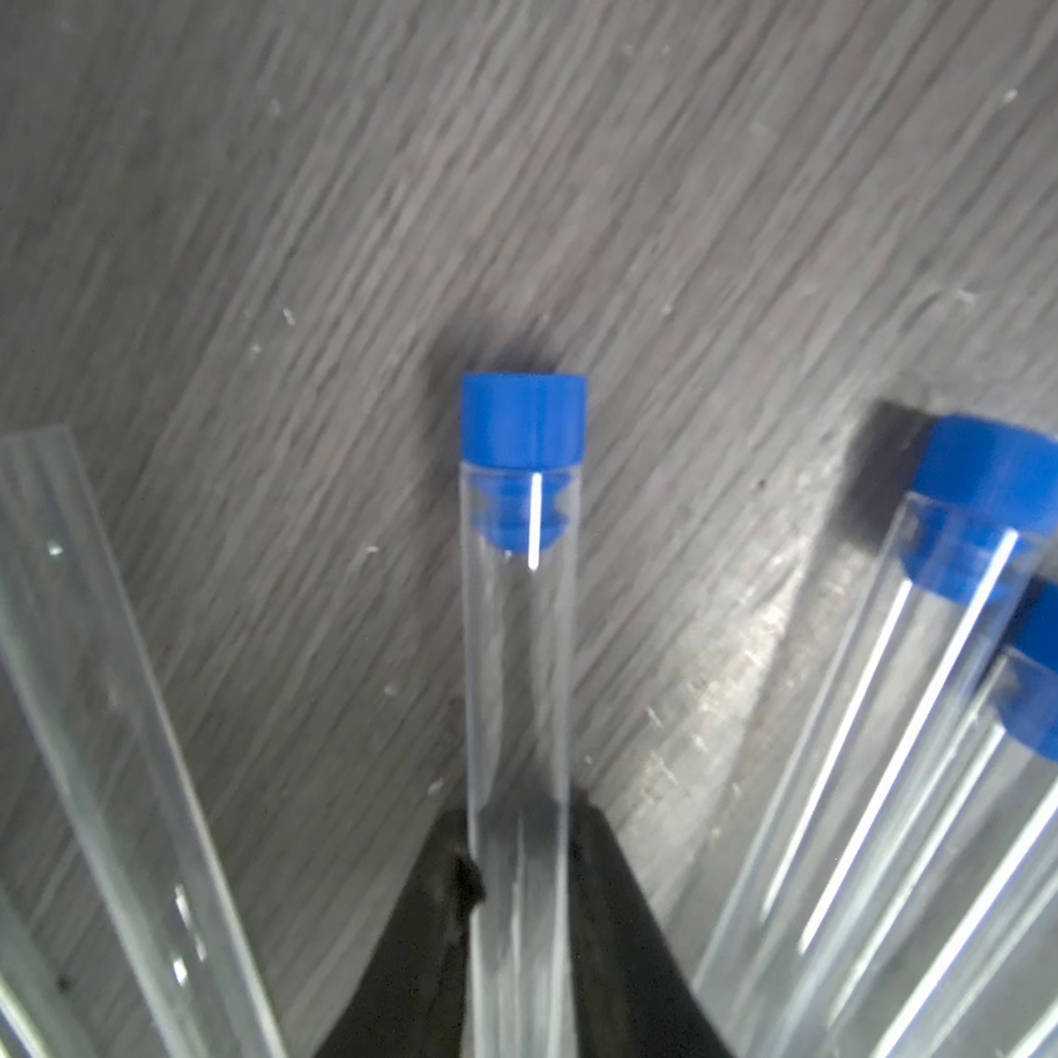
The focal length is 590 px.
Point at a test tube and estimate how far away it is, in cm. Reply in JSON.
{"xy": [525, 413], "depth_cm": 7.0}
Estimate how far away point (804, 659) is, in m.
0.088
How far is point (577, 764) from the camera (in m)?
0.093
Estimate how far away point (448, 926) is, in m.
0.070
